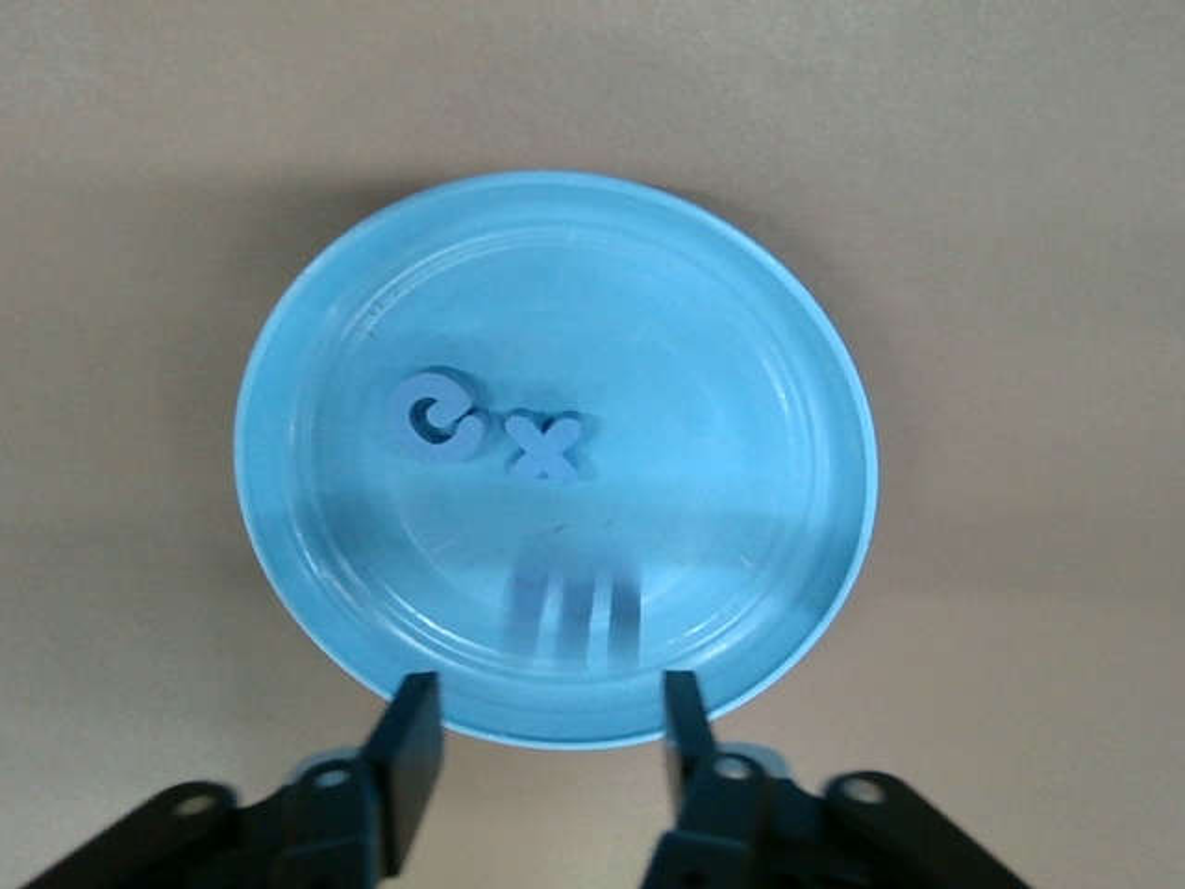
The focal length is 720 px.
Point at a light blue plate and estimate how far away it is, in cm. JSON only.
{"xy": [595, 300], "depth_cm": 21.5}
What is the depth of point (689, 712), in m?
0.136
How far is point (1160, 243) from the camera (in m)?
0.206
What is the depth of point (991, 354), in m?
0.221
